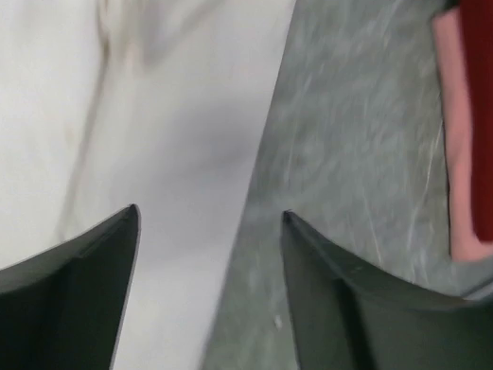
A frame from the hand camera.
To reach the white cloth near column 190, row 19, the hand has to go left.
The white cloth near column 190, row 19 is at a depth of 0.262 metres.
